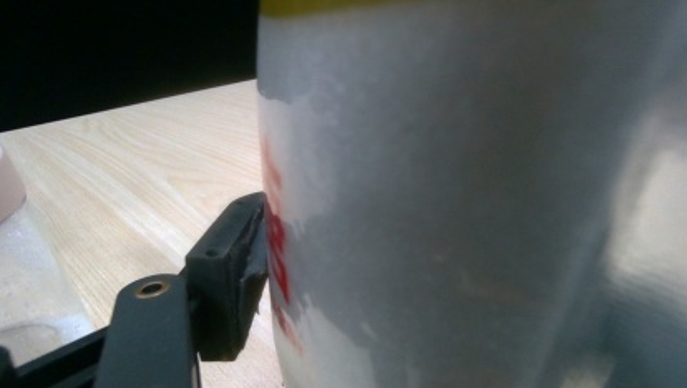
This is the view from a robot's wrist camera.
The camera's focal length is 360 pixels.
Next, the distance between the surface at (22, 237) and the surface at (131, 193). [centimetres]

Approximately 18.3 centimetres.

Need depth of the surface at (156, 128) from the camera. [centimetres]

Approximately 41.7 centimetres.

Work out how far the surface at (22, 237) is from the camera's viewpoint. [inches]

Approximately 4.7 inches.

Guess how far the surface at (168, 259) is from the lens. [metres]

Approximately 0.215 metres.

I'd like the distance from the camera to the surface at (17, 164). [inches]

Approximately 13.3 inches.

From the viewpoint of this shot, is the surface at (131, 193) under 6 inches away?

No.

